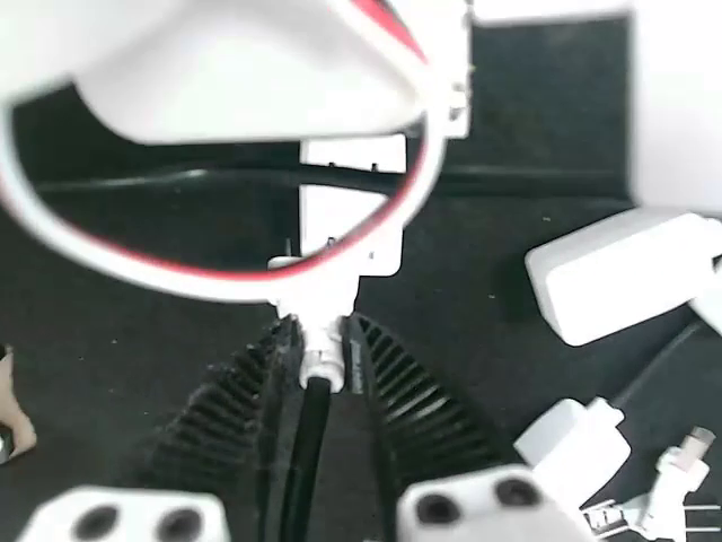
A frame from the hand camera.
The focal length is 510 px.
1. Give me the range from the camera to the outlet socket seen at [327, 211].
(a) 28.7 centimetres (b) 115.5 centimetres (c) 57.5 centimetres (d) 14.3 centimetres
(d) 14.3 centimetres
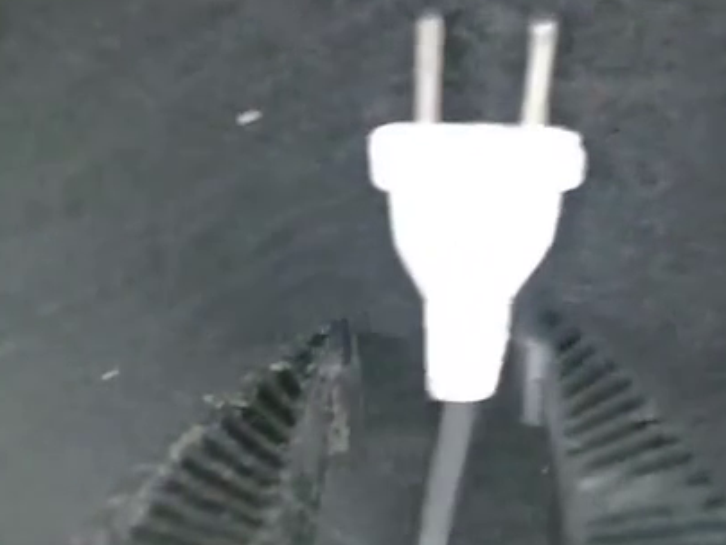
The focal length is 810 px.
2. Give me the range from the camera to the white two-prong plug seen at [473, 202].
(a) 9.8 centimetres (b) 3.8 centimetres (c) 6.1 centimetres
(a) 9.8 centimetres
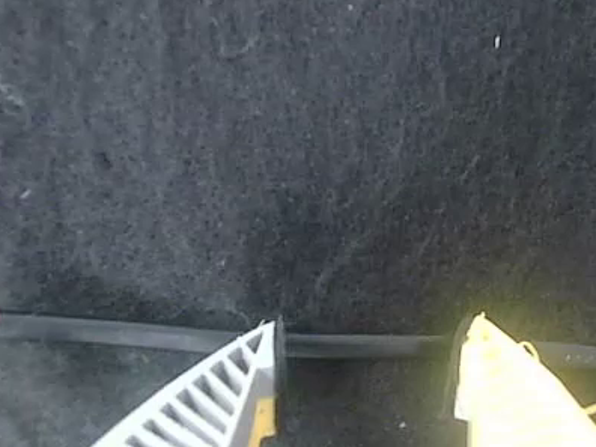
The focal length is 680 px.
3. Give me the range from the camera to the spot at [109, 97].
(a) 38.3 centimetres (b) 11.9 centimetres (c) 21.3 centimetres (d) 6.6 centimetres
(b) 11.9 centimetres
